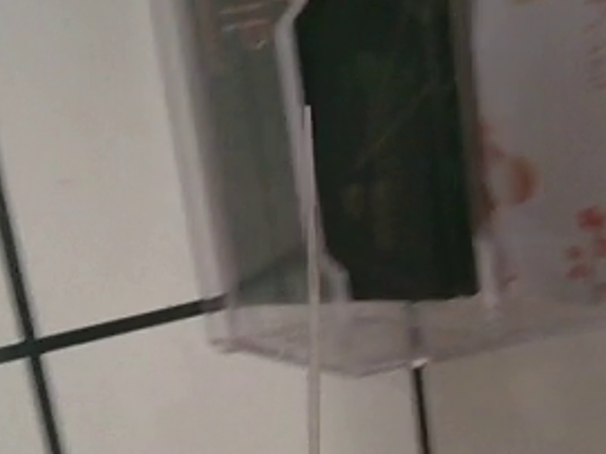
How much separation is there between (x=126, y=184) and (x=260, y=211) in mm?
34

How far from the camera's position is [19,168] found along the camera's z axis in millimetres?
201

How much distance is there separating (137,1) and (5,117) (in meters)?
0.040

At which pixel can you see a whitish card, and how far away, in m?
(584, 86), 0.193 m

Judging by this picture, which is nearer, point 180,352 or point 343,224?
point 343,224

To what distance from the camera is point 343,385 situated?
9.44 inches

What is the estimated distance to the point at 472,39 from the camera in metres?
0.202

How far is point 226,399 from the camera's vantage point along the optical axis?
0.747 ft

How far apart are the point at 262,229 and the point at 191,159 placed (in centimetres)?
2.7

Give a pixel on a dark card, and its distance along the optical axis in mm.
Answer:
(387,97), 188 mm

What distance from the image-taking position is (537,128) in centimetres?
19.9

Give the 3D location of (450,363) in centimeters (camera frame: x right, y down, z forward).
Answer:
(4.2, 3.9, 25.3)

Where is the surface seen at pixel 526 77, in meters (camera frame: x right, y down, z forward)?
(0.050, -0.033, 0.199)

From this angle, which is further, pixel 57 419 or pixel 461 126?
pixel 57 419

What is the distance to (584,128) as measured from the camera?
0.195 m

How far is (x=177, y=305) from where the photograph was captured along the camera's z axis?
0.220m

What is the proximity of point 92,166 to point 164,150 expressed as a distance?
0.017 m

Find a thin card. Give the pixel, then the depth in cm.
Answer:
[294, 287], 20.5 cm

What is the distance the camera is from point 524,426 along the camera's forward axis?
0.266 metres

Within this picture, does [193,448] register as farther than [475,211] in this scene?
Yes
